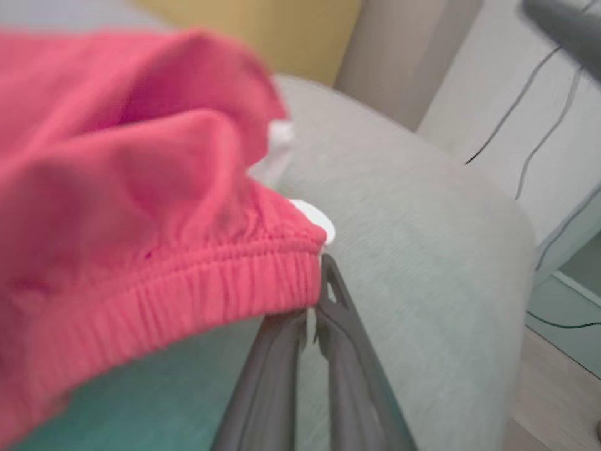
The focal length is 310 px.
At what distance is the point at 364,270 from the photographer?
0.652ft

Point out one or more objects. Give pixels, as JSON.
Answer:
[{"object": "garment", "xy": [96, 188]}]

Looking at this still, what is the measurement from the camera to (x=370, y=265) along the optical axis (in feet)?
0.673

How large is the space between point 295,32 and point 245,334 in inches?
27.73

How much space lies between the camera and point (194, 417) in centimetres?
11.3

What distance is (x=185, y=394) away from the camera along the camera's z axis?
117mm

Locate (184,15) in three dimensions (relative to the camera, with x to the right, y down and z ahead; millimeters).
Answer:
(-236, -430, 638)

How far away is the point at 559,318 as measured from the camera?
846mm

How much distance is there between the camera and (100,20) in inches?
24.47

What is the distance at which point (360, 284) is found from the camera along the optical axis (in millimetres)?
189

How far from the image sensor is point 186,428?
0.359 feet

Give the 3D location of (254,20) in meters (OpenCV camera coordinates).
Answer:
(-0.086, -0.385, 0.587)
